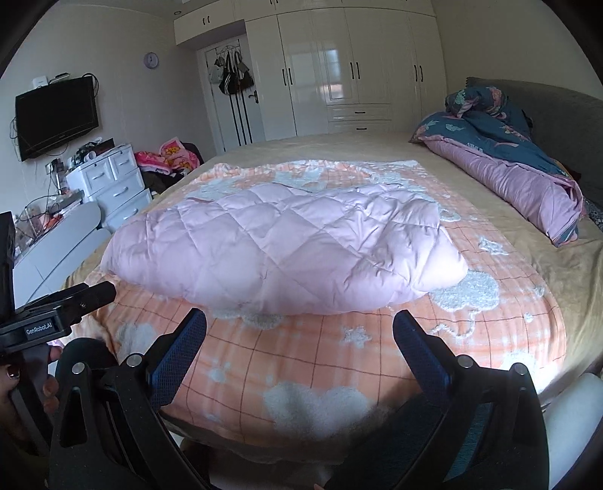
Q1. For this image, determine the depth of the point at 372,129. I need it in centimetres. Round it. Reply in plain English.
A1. The distance from the camera to the point at 372,129 is 246 centimetres.

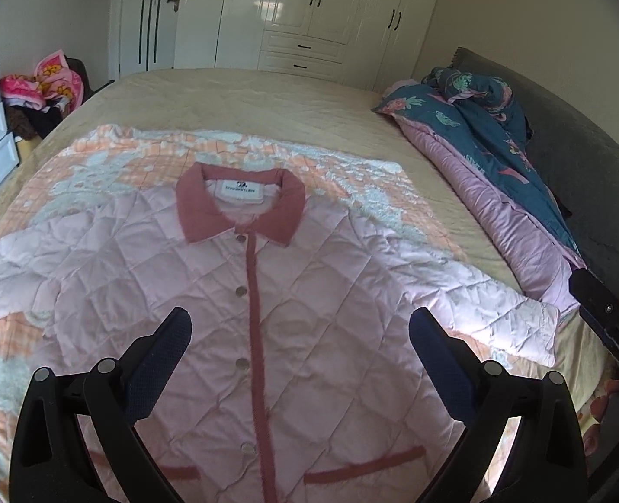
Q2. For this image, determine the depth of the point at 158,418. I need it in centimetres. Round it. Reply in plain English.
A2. The distance from the camera to the point at 158,418 is 20 centimetres.

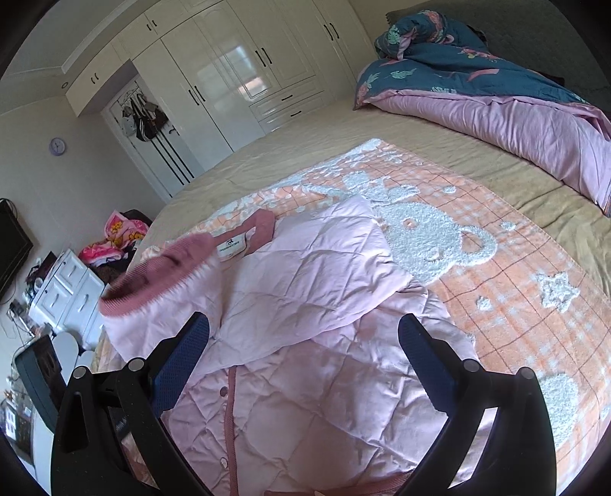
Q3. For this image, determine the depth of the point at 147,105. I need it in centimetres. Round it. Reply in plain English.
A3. The distance from the camera to the point at 147,105 is 206 centimetres.

